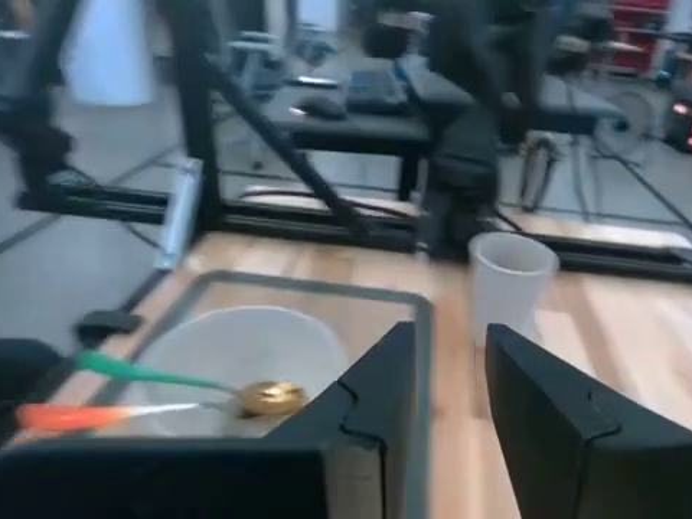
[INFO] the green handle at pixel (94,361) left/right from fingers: left by 24 centimeters
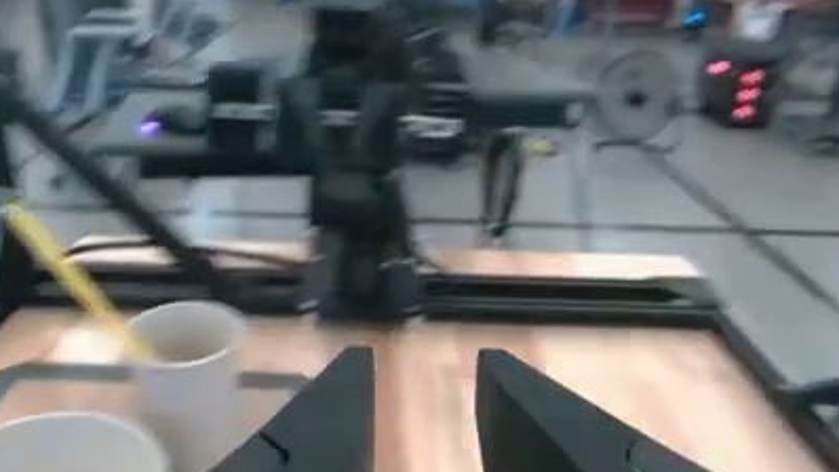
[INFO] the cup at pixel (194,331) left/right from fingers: left by 14 centimeters
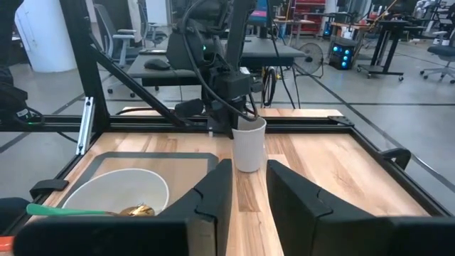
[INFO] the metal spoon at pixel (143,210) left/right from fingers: left by 16 centimeters
